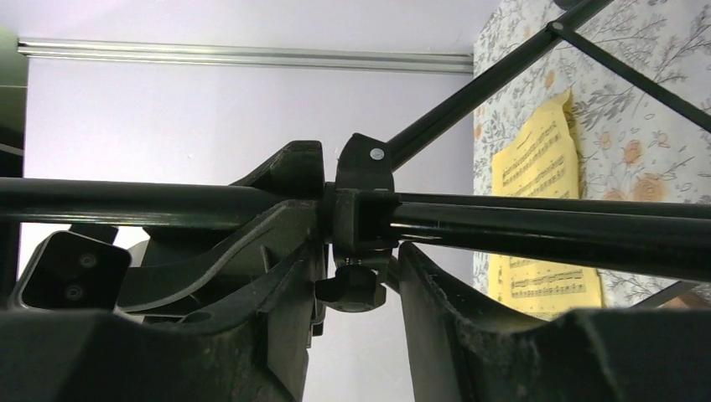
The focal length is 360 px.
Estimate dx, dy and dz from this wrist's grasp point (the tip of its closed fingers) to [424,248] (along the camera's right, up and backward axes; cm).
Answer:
(13.4, -6.9, -58.7)

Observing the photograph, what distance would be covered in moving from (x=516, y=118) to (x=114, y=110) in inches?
30.68

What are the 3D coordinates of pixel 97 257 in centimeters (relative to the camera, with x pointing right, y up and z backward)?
(-14.7, -2.9, -20.1)

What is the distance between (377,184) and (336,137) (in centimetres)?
63.1

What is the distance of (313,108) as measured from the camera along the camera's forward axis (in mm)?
764

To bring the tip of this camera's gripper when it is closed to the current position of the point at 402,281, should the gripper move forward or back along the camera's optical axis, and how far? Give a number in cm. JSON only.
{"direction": "back", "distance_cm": 2.2}

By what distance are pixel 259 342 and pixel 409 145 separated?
13.0cm

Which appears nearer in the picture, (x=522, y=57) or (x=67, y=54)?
(x=522, y=57)

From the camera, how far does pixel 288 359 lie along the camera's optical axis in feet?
0.288

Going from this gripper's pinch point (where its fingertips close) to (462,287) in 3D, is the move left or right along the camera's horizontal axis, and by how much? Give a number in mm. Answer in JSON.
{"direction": "right", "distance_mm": 28}

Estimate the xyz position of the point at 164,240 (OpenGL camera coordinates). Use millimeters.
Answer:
(-108, -20, -201)

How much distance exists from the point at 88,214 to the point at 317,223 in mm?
100

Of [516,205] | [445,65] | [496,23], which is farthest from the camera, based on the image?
[445,65]

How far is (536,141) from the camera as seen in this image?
0.457 metres

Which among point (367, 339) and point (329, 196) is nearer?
point (329, 196)

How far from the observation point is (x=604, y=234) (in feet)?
0.295

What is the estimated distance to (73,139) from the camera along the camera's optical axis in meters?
0.743

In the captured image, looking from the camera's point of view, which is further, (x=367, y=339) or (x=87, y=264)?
(x=367, y=339)

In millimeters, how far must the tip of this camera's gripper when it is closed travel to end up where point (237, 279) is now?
63

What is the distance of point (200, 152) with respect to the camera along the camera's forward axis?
747mm

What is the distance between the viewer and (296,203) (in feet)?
0.421

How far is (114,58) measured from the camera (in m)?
0.756

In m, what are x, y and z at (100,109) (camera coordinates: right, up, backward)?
(-0.542, 0.201, -0.751)

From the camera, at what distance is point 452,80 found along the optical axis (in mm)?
780

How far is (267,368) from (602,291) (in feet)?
1.189

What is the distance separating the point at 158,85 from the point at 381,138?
484mm

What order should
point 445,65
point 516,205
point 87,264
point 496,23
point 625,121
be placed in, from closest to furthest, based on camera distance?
point 516,205 → point 87,264 → point 625,121 → point 496,23 → point 445,65
